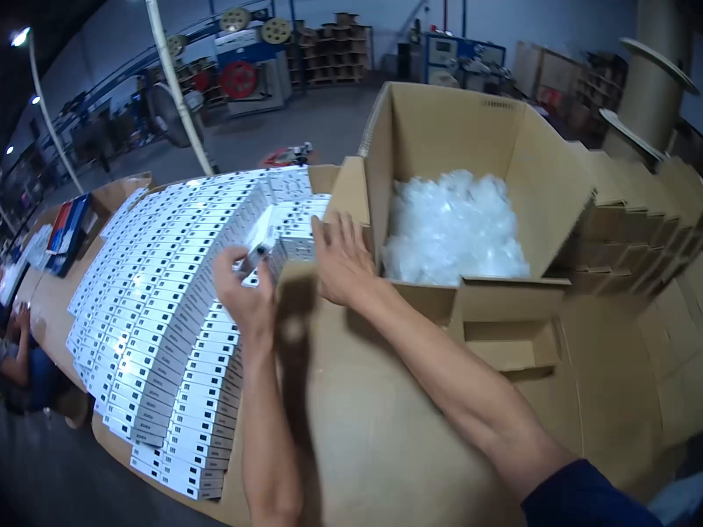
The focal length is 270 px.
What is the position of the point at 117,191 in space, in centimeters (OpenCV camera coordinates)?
(-103.2, -31.6, 82.4)

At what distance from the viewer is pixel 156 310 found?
1.291 feet

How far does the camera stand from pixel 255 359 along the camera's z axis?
0.33 m

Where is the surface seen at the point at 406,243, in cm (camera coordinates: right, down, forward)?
(10.5, -3.9, 51.1)

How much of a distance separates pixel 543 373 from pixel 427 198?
448 millimetres

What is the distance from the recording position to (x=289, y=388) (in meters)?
0.47

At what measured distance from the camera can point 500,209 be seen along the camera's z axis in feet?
1.75

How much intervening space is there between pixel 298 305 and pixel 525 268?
475 millimetres

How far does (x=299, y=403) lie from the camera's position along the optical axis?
1.491 ft

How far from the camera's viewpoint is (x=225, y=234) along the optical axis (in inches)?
20.69

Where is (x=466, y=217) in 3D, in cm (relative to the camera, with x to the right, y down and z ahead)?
(22.9, -9.3, 50.4)

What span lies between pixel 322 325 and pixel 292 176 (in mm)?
363

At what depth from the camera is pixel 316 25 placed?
4.06m

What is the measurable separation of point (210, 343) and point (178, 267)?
0.16 meters

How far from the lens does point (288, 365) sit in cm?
50.0

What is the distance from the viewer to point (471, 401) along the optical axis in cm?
21.9

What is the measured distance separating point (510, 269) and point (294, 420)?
1.661 ft

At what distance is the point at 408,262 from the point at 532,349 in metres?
0.33
